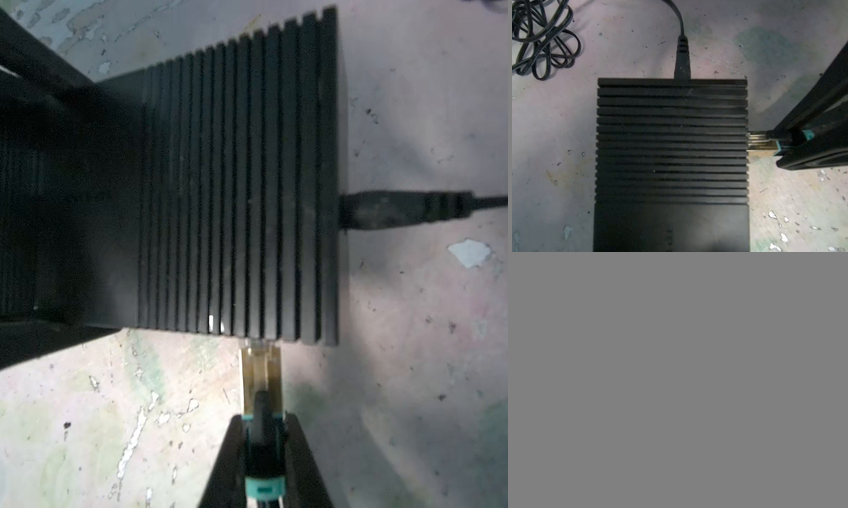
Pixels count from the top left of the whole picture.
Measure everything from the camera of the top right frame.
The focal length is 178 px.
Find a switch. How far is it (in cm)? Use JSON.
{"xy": [671, 143], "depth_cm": 7.6}
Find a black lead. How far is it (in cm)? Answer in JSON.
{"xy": [681, 58], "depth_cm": 8.9}
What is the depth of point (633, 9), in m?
0.150
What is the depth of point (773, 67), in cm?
14.0
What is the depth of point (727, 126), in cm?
7.7
